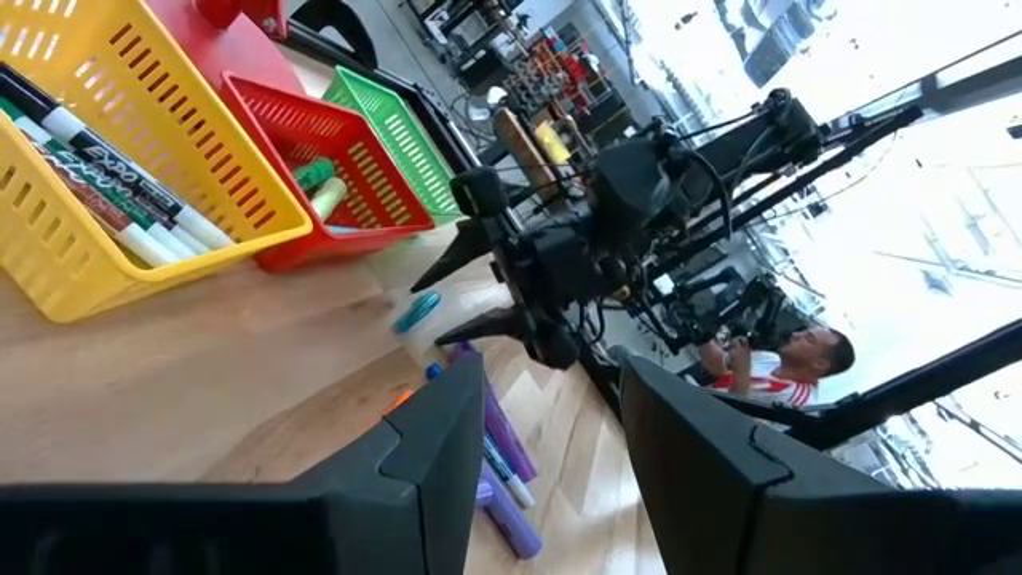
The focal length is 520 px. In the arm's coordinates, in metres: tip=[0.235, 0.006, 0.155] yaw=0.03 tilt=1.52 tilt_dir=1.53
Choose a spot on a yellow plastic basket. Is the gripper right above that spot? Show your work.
Yellow plastic basket: at (98, 53)
Going straight down, the gripper lands: below the picture
Gap right in the picture: about -0.179 m
Gap up in the picture: about 0.191 m
Picture right, in the arm's axes = (cos(yaw), sin(yaw)) = (cos(0.03), sin(0.03)) = (1.000, 0.030)
Picture up, in the arm's axes = (-sin(yaw), cos(yaw)) = (-0.030, 1.000)
Move = gap right * picture right + gap up * picture up = -0.179 * (1.000, 0.030) + 0.191 * (-0.030, 1.000) = (-0.185, 0.186) m
Goal = tip + move = (0.235, 0.006) + (-0.185, 0.186) = (0.050, 0.192) m
Distance to move = sqrt((-0.185)^2 + 0.186^2) = 0.262 m
Lined up (within 0.02 m)? 0.262 >= 0.02, so no
